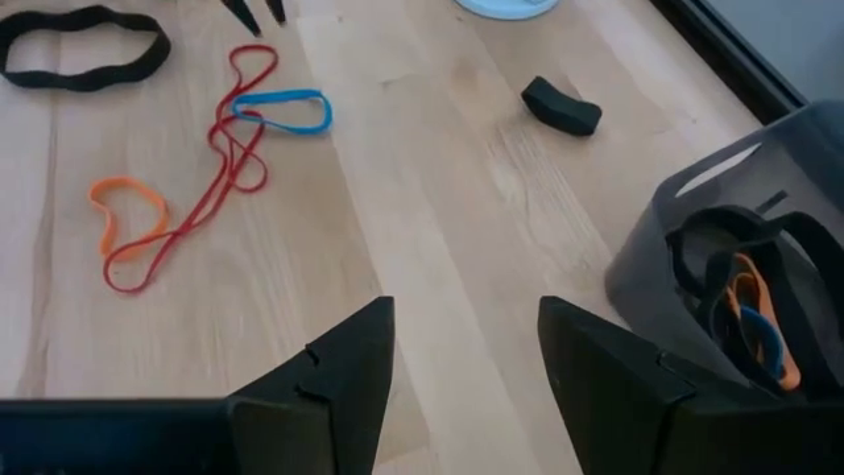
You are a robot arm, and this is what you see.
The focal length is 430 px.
how long is the small black block 5.5 cm.
How far apart are the smoky-grey bin at (x=739, y=290) and the small black block at (x=561, y=106) in real space, point to point? 15.7 cm.
In the real world, how wide is the small black block? 2.3 cm.
Tell me the distance between the camera and the smoky-grey bin. 22.8 cm.
